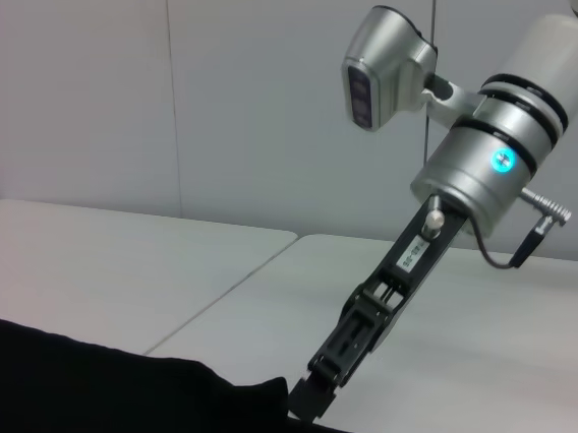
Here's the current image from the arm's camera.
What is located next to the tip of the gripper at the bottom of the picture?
A black fabric item
Please estimate how far the point near x=82, y=400 lies from the grey wall near x=215, y=95. Report lengths in cm.
About 54.3 centimetres.
Depth to the grey wall near x=215, y=95, please. Report lengths in cm.
Approximately 90.1 centimetres.
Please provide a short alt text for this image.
A robotic arm with a slender gripper reaches toward dark cloth above a white surface.
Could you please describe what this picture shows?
The picture shows a silver robotic arm with a black gripper reaching down toward a piece of black fabric, with a white surface and a pale grey wall behind it.
How far into the scene is the point near x=82, y=400, counting from the camera, in cm?
The depth is 46.1 centimetres.
